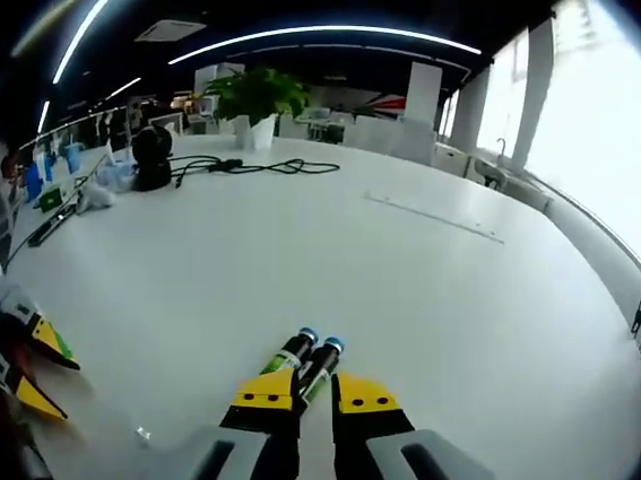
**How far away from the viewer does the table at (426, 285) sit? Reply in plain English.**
Approximately 23.8 cm.

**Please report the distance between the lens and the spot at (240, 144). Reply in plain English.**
It's roughly 79.9 cm from the lens.

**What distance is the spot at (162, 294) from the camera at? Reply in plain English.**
Its depth is about 18.6 cm.

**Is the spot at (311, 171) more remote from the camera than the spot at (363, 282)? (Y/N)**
Y

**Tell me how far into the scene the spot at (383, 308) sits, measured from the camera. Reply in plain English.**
Approximately 20.4 cm.

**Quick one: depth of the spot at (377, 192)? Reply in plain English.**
It's 48.0 cm away.

